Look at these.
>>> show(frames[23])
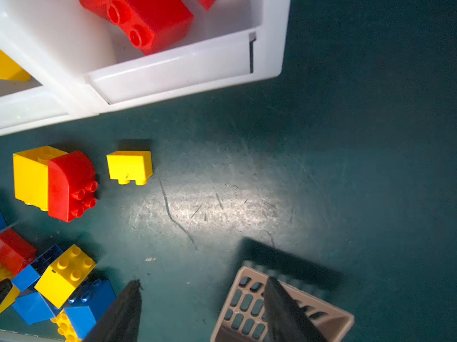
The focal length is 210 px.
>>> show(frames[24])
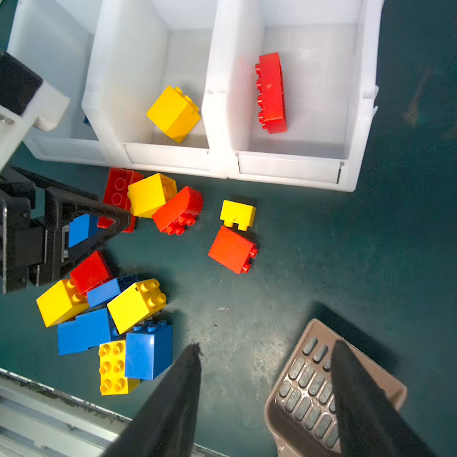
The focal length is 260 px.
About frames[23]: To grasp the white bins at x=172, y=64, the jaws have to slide left.
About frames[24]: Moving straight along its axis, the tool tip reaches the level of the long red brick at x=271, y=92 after 21.2 cm.
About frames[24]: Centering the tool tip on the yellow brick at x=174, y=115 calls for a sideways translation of 8.6 cm left.
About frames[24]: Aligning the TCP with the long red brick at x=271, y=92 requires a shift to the right.
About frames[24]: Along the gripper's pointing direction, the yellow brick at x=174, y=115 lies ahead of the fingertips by 22.2 cm.
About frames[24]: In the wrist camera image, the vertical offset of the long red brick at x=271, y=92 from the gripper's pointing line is 7.4 cm up.
